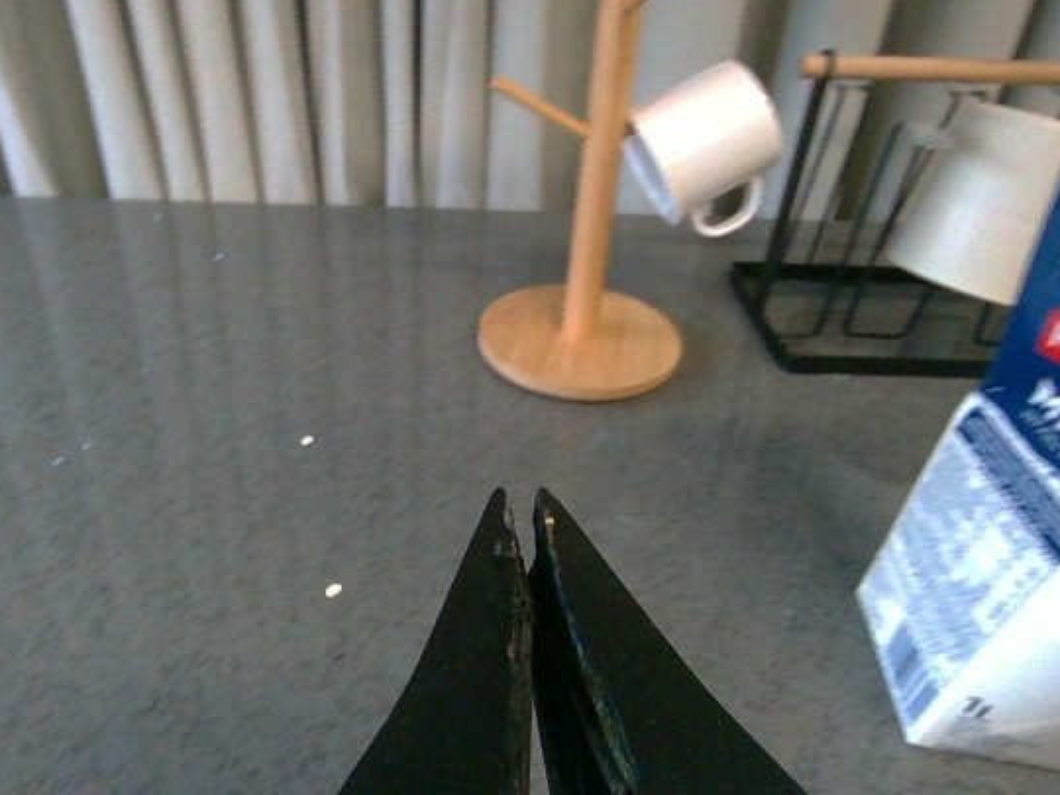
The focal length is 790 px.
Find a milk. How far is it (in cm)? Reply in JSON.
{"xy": [988, 599], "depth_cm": 25.0}
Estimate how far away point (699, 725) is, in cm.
6.2
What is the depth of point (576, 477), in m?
0.399
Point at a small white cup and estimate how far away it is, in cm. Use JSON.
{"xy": [705, 144], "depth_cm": 41.4}
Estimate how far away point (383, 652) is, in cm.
30.5
